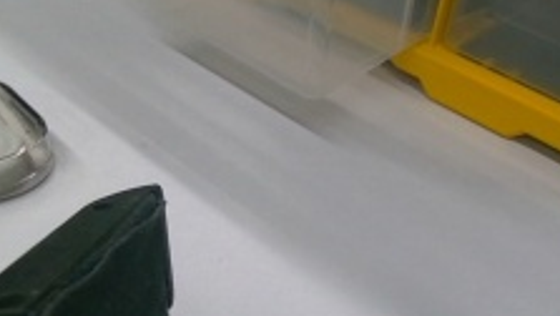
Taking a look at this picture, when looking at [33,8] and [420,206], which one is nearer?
[420,206]

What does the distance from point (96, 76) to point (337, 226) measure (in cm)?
14.9

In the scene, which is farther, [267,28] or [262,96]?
[262,96]

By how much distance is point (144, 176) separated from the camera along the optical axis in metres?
0.23

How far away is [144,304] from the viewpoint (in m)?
0.09

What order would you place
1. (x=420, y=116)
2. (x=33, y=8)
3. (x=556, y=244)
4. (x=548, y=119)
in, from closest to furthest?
(x=556, y=244) < (x=548, y=119) < (x=420, y=116) < (x=33, y=8)

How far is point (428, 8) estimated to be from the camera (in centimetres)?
27.2

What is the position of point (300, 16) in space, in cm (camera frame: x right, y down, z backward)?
(0.9, -5.6, -21.9)

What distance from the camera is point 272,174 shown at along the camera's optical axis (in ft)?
0.77

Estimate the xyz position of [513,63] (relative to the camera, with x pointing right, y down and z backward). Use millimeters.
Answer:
(116, -47, -259)

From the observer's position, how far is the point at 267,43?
24.2 centimetres

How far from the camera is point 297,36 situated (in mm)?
226

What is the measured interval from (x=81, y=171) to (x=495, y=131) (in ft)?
0.63

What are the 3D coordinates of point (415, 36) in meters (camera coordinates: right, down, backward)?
(0.070, -0.063, -0.278)

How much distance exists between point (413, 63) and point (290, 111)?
7.4 centimetres

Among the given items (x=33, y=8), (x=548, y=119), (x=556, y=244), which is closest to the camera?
(x=556, y=244)

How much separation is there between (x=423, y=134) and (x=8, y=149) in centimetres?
17.6

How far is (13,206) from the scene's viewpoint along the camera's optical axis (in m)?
0.21

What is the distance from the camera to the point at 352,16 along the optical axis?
0.746 feet

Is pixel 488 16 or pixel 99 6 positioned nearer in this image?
pixel 488 16

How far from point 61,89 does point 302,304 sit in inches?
6.43

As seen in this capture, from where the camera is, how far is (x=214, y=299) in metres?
0.18

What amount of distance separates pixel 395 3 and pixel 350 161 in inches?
3.01
